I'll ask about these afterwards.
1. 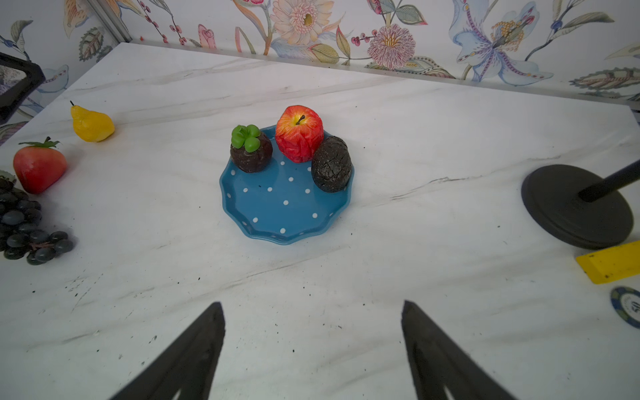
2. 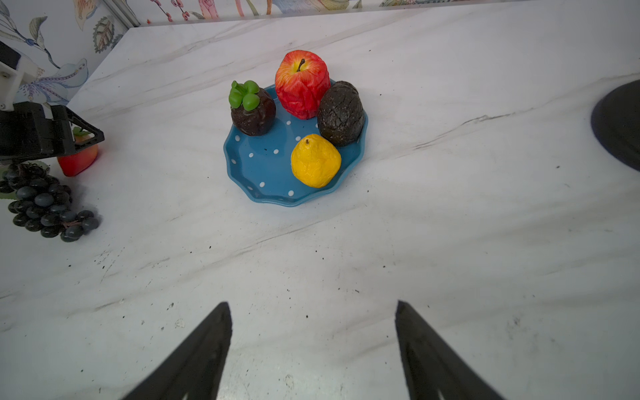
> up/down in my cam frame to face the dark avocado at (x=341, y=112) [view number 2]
up
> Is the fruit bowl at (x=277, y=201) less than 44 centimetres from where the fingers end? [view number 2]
yes
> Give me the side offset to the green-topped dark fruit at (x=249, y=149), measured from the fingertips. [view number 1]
8.9 centimetres left
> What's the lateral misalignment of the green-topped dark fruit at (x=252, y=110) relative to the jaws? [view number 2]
7.9 centimetres left
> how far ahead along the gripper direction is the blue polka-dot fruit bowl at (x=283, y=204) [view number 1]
21.9 centimetres
